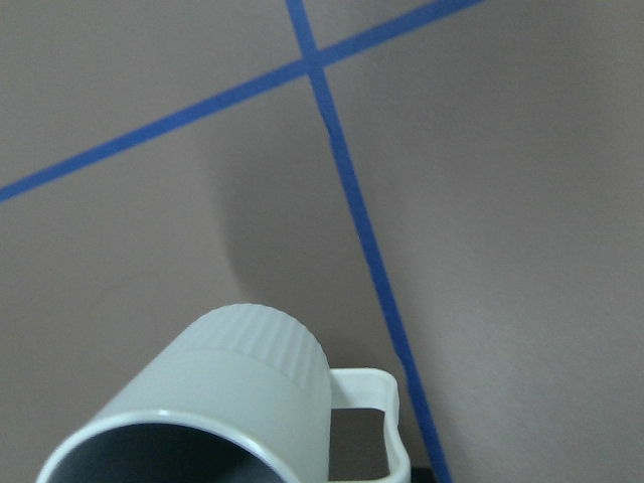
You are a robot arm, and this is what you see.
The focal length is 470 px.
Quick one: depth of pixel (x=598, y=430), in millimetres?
Looks like 266mm.
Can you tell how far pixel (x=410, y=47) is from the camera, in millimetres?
262mm from the camera.
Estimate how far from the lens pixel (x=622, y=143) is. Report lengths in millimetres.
Looks like 241mm.
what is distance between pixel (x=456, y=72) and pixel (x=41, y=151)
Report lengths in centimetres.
Somewhere around 29cm.
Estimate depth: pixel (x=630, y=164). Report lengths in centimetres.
About 24cm from the camera.
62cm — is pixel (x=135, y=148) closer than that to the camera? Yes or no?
yes
